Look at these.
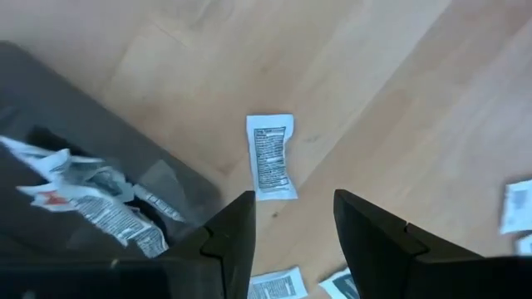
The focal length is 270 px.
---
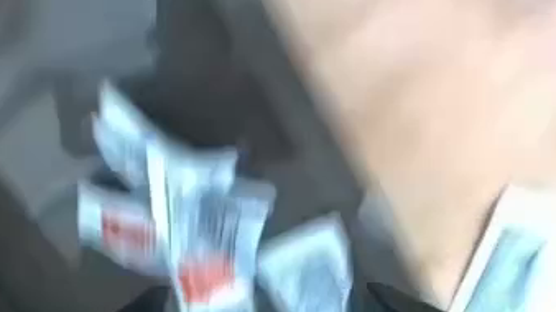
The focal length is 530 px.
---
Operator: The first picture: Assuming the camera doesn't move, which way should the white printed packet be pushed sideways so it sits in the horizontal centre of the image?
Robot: left
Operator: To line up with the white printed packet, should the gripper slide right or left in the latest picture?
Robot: left
